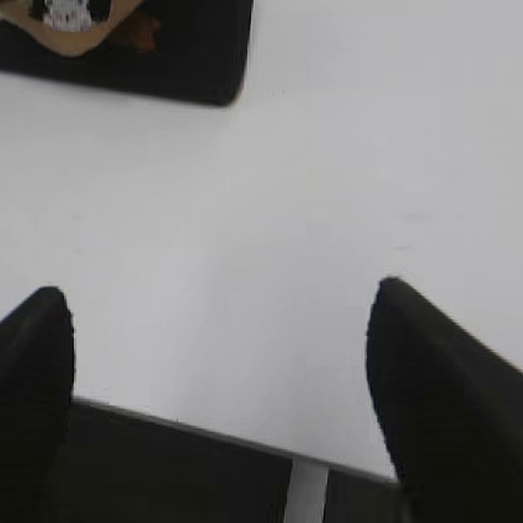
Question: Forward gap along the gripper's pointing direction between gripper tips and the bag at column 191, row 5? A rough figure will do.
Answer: 314 mm

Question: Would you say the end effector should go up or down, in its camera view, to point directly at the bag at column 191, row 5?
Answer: Up

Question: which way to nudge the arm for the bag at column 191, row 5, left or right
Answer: Left

